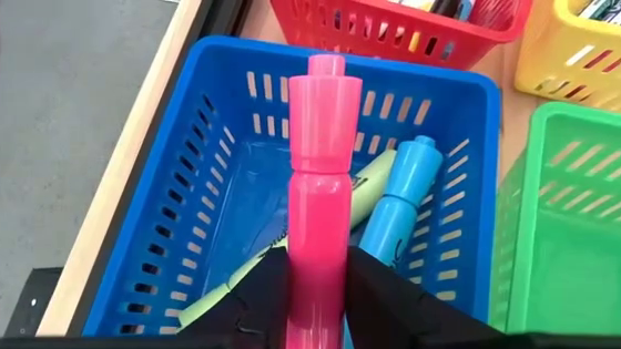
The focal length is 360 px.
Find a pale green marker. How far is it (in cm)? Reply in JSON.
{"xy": [373, 176], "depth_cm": 15.6}
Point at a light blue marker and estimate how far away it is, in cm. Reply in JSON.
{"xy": [419, 158], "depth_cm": 14.2}
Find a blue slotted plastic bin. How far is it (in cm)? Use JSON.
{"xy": [205, 217], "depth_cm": 16.1}
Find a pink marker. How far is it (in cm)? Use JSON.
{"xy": [325, 92], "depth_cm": 8.6}
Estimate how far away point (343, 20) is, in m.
0.16
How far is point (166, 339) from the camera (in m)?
0.04
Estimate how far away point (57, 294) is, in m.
0.17
